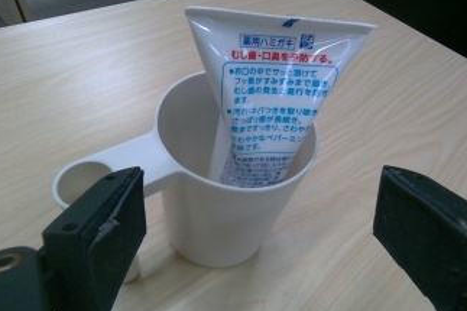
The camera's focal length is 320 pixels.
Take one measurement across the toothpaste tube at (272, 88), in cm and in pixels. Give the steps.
True span ≈ 6.3 cm
Edges: (263, 186), (280, 16)
Span in pixels = √((280 - 263)² + (186 - 16)²) = 171 px
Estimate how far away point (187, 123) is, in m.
0.170
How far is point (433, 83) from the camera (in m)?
0.366
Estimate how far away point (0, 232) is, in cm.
19.3
